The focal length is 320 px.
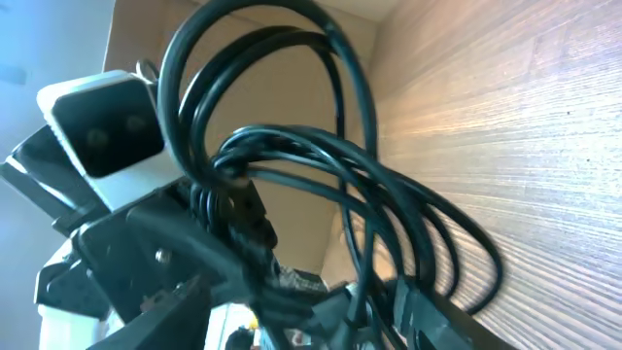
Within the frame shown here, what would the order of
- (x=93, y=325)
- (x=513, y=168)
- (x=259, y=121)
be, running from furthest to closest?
(x=259, y=121) → (x=513, y=168) → (x=93, y=325)

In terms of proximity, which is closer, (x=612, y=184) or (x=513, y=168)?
(x=612, y=184)

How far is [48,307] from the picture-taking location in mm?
257

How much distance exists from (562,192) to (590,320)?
0.343ft

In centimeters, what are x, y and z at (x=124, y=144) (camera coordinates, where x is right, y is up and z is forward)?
(-9.1, 1.5, 15.6)

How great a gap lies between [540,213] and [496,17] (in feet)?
0.924

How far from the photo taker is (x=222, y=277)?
0.126 metres

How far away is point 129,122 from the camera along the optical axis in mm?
155

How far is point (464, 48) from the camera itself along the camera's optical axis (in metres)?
0.479

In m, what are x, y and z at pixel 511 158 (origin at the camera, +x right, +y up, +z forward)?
(0.224, 0.017, 0.343)

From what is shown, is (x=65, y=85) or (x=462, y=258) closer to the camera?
(x=65, y=85)

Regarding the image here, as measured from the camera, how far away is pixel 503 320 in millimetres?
309

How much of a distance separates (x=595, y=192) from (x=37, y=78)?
2785mm

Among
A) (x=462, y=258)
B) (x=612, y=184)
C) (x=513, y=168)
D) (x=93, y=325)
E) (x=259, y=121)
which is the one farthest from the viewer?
(x=259, y=121)

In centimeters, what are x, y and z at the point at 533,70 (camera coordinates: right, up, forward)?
(24.7, 11.4, 34.1)

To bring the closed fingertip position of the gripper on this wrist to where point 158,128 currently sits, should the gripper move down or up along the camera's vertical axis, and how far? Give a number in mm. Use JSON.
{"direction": "up", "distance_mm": 59}

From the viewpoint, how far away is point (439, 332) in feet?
0.226

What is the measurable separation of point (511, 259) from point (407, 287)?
292 millimetres

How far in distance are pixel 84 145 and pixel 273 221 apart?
0.807m

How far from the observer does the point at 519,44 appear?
0.369 m

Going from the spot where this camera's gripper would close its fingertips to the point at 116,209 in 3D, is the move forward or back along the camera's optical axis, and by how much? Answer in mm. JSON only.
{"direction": "forward", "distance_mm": 61}

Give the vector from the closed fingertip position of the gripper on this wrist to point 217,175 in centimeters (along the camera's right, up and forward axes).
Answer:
(-3.2, 3.4, 1.9)

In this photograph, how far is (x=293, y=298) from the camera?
0.425ft

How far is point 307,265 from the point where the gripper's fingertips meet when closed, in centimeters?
90.2

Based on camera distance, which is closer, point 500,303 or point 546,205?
point 546,205

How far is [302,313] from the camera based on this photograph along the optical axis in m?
0.131

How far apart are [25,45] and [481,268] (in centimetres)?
279.2
